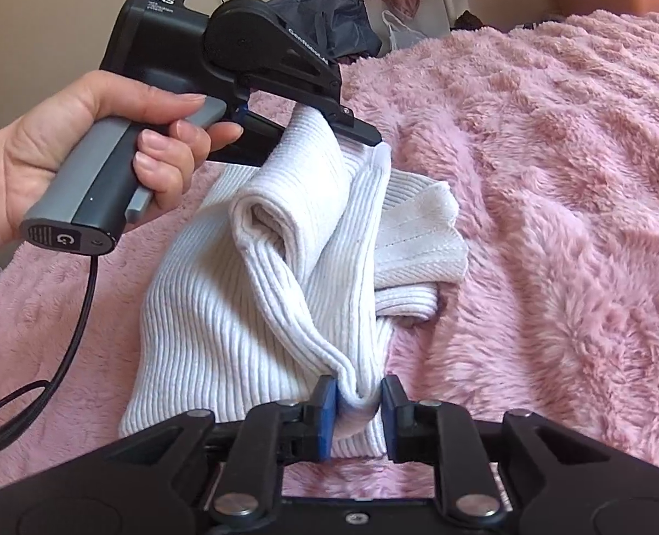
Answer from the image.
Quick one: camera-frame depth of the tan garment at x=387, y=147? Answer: not in the image
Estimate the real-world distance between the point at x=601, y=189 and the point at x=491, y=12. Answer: ~1429 mm
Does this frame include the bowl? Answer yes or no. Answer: no
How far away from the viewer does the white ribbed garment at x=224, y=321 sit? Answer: ~172 mm
